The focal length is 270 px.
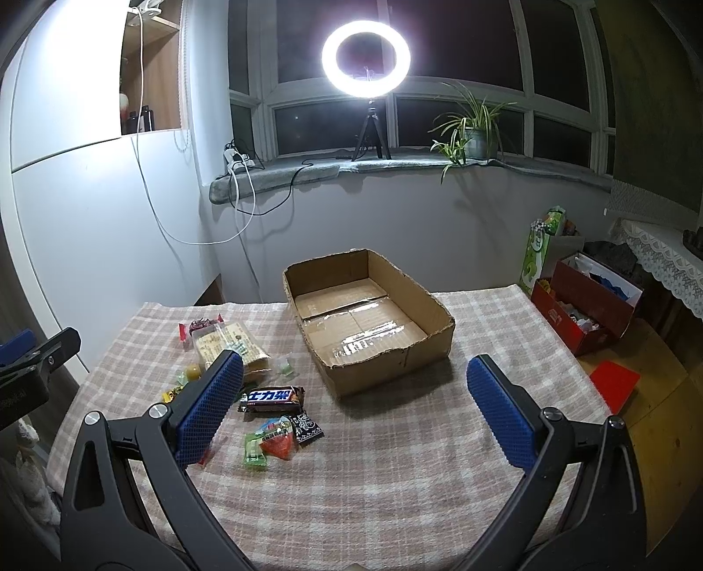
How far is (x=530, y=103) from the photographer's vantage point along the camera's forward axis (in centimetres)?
113.6

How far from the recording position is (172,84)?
53.6 cm

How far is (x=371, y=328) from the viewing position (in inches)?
15.41

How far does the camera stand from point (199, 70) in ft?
1.94

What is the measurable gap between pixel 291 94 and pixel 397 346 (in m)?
1.43

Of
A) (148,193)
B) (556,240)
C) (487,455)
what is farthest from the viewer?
(556,240)

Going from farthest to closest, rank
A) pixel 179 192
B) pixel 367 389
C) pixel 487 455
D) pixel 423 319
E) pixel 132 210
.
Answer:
pixel 179 192
pixel 132 210
pixel 423 319
pixel 367 389
pixel 487 455

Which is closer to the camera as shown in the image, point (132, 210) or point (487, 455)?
point (487, 455)

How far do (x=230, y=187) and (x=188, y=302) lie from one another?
36.6cm

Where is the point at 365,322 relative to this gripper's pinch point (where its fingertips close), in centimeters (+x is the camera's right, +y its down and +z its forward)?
(1.7, 3.1, 27.5)

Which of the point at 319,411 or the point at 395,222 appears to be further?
the point at 395,222

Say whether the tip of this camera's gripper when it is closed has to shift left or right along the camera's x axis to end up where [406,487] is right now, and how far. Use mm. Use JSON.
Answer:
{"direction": "right", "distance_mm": 47}

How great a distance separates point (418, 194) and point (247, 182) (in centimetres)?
50.7

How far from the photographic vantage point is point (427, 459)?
20.9cm

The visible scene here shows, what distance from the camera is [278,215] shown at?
2.586 feet

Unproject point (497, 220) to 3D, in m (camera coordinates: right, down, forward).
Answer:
(0.466, -0.185, 0.777)

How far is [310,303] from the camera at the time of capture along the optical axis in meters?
0.45

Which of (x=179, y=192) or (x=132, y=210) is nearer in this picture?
(x=132, y=210)

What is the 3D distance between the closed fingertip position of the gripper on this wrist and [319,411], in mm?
189

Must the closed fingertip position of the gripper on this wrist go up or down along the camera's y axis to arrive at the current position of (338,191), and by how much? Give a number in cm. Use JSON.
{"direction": "up", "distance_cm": 28.3}

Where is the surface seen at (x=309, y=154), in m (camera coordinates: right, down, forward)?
(-0.239, -0.679, 1.382)

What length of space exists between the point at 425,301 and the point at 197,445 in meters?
0.34

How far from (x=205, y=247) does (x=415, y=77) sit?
1329 millimetres

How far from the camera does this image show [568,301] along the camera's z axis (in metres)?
0.62

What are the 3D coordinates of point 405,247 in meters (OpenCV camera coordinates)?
(0.162, -0.094, 0.828)

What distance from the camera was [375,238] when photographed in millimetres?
816

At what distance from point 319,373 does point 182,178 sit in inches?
27.14
